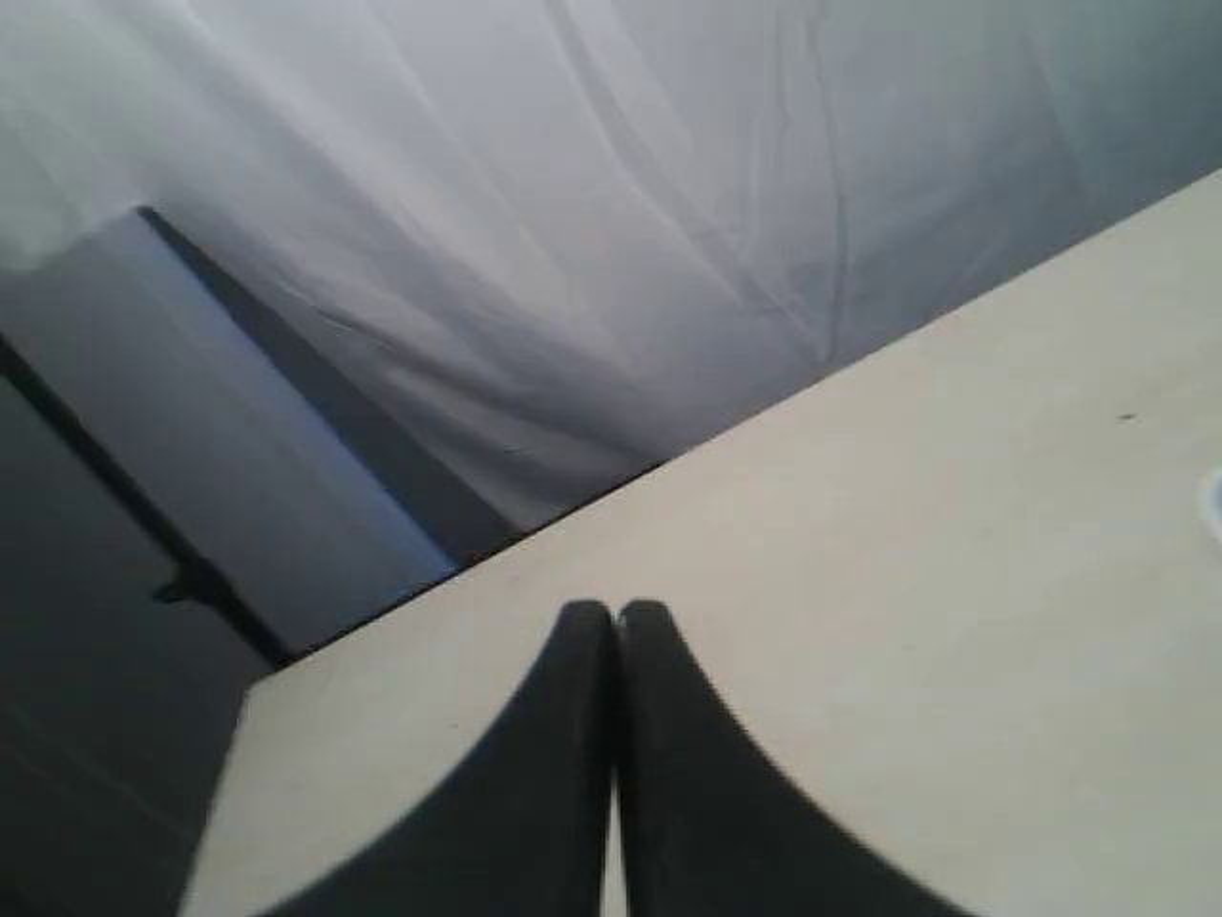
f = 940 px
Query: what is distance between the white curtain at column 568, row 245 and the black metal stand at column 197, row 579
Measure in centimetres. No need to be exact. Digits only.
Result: 42
